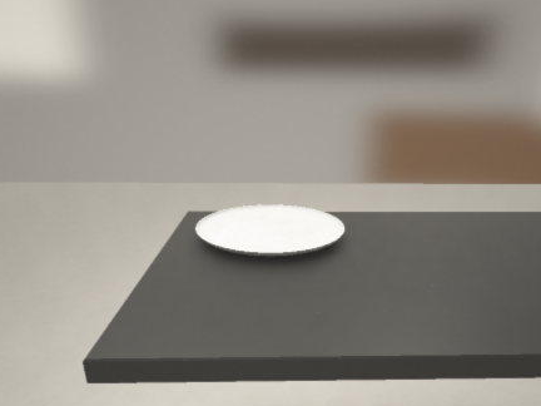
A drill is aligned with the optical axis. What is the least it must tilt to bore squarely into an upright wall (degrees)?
15
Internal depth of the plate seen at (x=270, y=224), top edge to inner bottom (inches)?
0.7
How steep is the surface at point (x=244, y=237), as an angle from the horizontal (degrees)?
0
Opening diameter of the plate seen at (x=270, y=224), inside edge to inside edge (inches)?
10.3
